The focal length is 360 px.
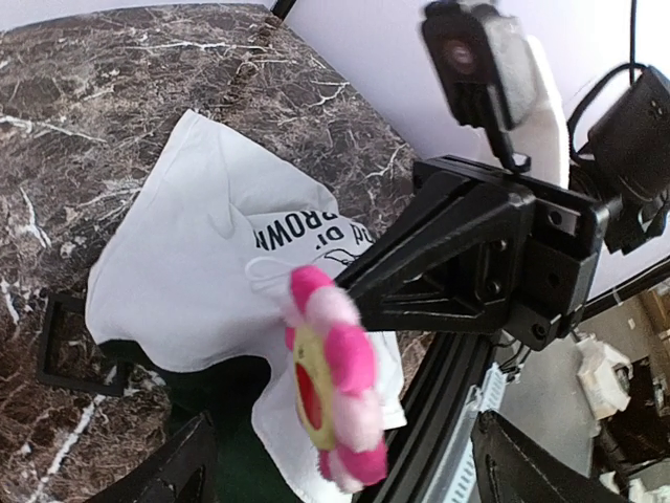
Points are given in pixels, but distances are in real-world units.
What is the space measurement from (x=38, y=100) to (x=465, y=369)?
637 mm

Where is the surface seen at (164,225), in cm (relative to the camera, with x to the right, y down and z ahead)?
(-14.8, -2.1, 29.7)

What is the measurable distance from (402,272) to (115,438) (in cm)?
24.1

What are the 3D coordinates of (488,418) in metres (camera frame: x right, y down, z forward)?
(0.042, 0.045, 0.083)

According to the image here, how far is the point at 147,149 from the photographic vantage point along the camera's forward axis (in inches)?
13.61

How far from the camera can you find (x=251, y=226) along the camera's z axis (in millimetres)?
354

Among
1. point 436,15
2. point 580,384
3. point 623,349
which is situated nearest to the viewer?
point 436,15

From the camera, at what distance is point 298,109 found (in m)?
0.539

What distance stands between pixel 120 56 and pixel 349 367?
20.09 inches

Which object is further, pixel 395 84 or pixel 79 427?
pixel 395 84

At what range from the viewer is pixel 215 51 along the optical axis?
0.498 m

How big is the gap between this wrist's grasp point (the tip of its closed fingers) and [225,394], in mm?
204

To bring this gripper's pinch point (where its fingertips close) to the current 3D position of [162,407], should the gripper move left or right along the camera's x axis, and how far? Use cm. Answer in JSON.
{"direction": "left", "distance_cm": 13.4}

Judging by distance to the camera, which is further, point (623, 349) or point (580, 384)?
point (623, 349)

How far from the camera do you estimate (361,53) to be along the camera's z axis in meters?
0.711

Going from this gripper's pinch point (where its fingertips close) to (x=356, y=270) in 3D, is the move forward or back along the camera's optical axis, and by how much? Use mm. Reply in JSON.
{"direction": "forward", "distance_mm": 39}

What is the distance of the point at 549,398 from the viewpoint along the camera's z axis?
54.9cm

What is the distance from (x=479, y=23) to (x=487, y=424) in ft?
0.408

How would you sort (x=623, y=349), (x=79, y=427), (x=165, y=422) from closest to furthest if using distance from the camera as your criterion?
1. (x=79, y=427)
2. (x=165, y=422)
3. (x=623, y=349)

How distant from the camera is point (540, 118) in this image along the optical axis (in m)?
0.126

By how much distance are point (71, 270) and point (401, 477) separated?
0.373m

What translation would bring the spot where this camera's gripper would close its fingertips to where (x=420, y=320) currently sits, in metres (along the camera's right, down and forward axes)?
(0.034, -0.026, 0.048)

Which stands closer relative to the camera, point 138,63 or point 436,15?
point 436,15

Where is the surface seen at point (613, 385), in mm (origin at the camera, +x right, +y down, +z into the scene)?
(658, 314, 612)

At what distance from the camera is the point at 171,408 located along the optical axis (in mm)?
245

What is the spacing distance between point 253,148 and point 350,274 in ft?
1.047

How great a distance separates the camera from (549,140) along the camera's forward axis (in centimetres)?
13.0
